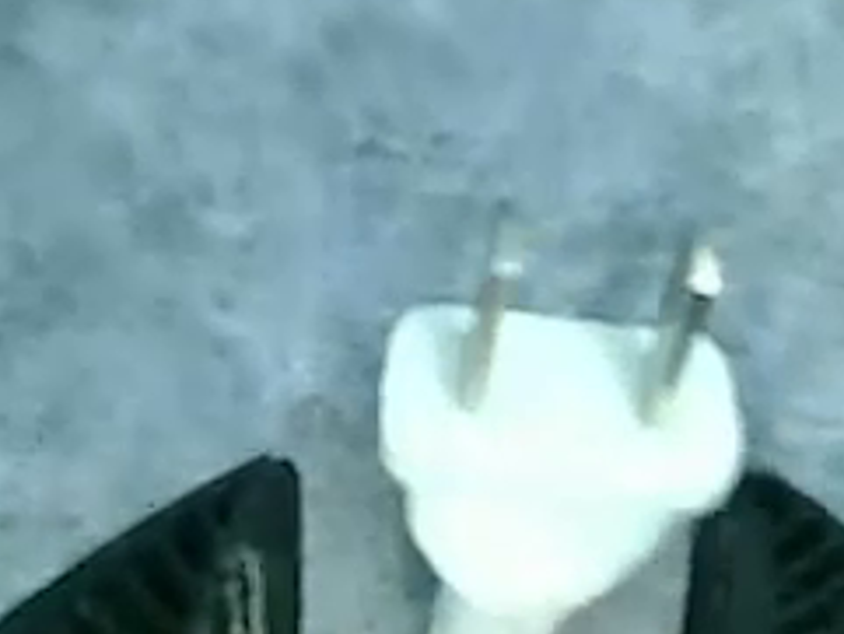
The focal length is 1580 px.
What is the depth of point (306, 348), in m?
0.115
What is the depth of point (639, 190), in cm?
10.3
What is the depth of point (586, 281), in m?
0.107
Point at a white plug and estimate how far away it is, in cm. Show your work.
Location: (555, 439)
Edge pixels: (397, 476), (740, 427)
Size in pixels = √((740 − 397)² + (476 − 427)²) = 346 px
True size ≈ 2.4 cm
Depth = focal length × true size / size in pixels = 1580 × 2.4 / 346 = 11.0 cm
